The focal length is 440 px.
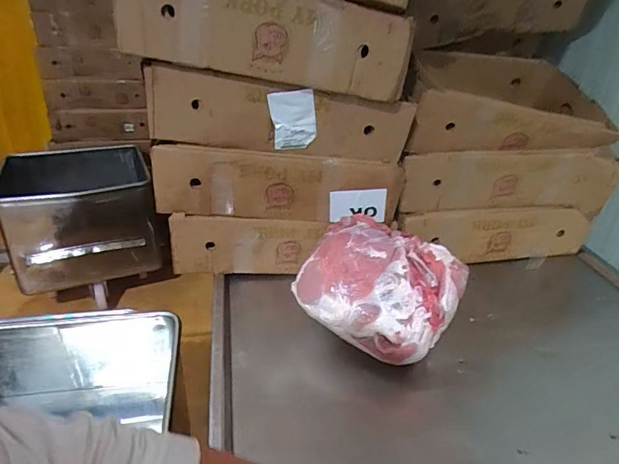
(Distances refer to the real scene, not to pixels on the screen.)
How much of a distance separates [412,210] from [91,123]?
6.854ft

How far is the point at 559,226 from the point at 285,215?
0.778 metres

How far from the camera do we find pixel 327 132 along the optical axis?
3.198 feet

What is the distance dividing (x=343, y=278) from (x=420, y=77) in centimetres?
57.9

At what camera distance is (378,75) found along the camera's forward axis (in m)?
0.905

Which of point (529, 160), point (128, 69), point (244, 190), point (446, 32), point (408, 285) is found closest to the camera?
point (408, 285)

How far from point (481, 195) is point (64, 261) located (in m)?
1.754

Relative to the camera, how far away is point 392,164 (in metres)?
1.045

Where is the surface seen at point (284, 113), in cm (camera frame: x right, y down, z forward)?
(-5.2, -25.2, 92.6)

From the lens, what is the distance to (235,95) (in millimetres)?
910

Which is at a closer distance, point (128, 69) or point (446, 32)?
point (446, 32)

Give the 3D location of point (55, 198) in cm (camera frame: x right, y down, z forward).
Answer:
(-105.2, -13.9, 180.9)

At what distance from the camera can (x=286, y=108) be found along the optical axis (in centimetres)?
92.0

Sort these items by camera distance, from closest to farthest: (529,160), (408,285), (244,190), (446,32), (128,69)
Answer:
(408,285) → (244,190) → (529,160) → (446,32) → (128,69)

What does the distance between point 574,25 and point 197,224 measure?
125.4cm

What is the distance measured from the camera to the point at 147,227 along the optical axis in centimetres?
218.7

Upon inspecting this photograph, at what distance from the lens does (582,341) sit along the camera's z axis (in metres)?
1.058

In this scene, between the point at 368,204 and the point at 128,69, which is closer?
the point at 368,204

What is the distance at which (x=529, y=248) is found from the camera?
1.258 meters

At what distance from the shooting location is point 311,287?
92.4 cm

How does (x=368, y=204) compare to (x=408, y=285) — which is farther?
(x=368, y=204)

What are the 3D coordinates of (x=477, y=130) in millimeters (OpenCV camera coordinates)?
(418, -252, 1088)

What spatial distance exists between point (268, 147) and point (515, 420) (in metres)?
0.745
